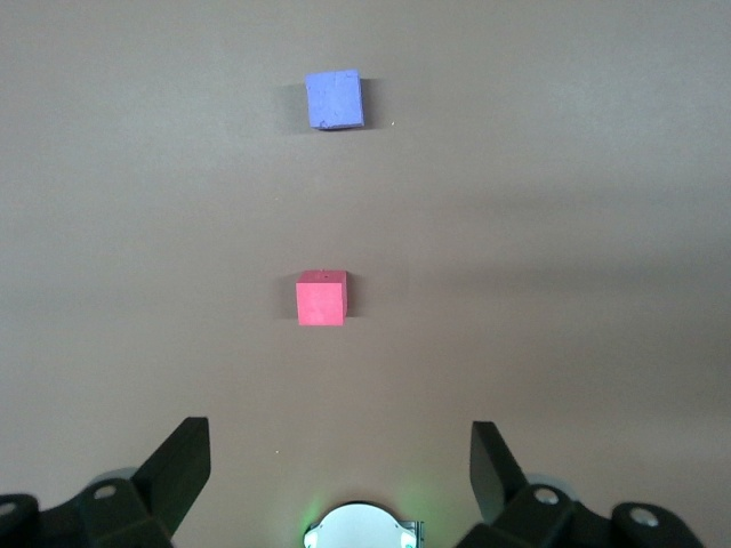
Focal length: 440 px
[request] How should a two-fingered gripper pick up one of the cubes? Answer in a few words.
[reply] Grasp it by two opposite sides.
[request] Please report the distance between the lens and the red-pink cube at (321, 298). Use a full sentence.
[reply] The distance from the camera to the red-pink cube at (321, 298) comes out to 57.9 centimeters.
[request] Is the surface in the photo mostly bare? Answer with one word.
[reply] Yes
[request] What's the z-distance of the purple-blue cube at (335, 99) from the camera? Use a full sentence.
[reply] By my estimate, the purple-blue cube at (335, 99) is 51.1 centimeters from the camera.
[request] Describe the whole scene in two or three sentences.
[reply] A blue cube and a pink cube sit apart on a plain greyish-beige surface, with the blue one higher up in the view. Black gripper parts reach in from the bottom left and bottom right corners. Between them at the bottom edge is a pale rounded object with a faint green glow beside it.
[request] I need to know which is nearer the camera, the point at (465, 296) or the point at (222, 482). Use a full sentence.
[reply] Comparing how far the point at (465, 296) and the point at (222, 482) are from the camera, the nearer is the point at (465, 296).
